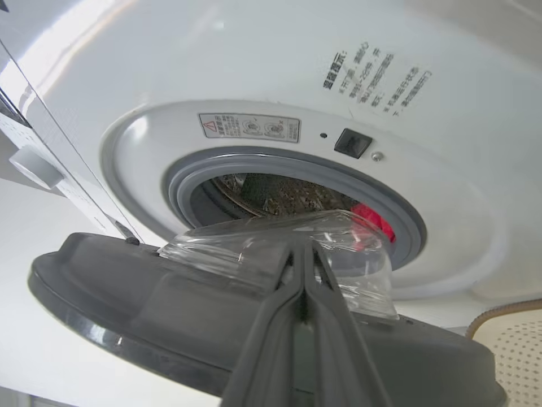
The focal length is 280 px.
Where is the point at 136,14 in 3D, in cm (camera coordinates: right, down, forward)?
(-6.8, -9.5, 14.2)

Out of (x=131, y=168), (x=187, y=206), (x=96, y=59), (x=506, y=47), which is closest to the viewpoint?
(x=506, y=47)

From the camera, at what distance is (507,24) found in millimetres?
113

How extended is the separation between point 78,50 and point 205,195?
262 millimetres

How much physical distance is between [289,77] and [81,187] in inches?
14.02

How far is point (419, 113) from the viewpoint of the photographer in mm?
140

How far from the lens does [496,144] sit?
0.141 meters

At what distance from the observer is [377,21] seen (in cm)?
11.1

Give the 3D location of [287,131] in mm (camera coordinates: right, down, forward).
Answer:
(13, -54, 208)

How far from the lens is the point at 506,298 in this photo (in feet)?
1.047

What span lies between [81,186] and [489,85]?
0.439 meters

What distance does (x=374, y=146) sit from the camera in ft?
0.636

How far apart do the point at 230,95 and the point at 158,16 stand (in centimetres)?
5.1

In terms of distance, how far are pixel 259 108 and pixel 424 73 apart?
108mm

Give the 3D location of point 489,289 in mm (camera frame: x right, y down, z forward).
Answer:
(264, 104, 310)

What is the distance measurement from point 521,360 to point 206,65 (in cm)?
55.2

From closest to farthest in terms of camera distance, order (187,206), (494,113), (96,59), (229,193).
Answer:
(494,113)
(96,59)
(187,206)
(229,193)

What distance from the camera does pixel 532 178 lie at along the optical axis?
15.2 centimetres

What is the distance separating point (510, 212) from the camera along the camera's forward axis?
185mm

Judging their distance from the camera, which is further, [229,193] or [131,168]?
[229,193]

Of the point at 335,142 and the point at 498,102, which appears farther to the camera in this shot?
the point at 335,142

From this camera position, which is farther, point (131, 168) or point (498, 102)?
point (131, 168)

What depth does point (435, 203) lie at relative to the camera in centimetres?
23.2
